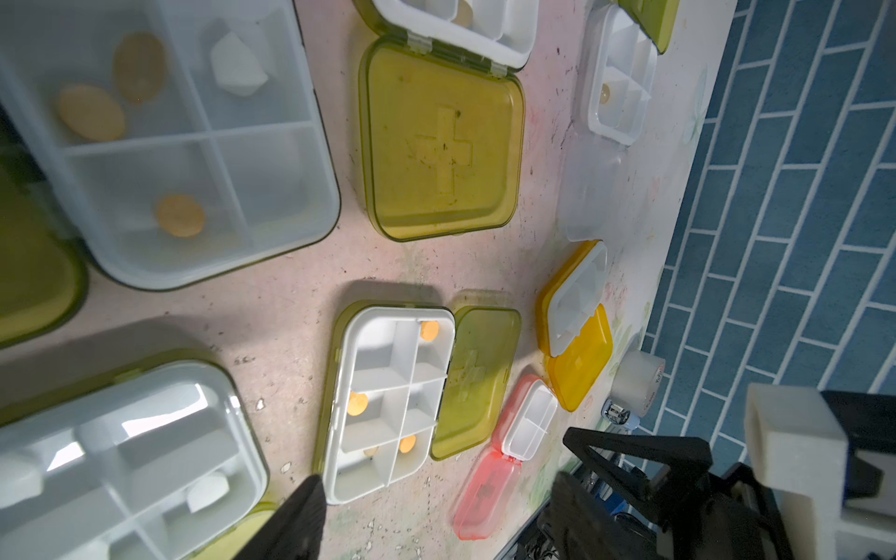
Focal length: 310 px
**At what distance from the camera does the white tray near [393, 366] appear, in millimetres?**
The camera is 166 millimetres from the white tray near [393, 366].

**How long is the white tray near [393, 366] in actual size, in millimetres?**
It measures roughly 94 millimetres.

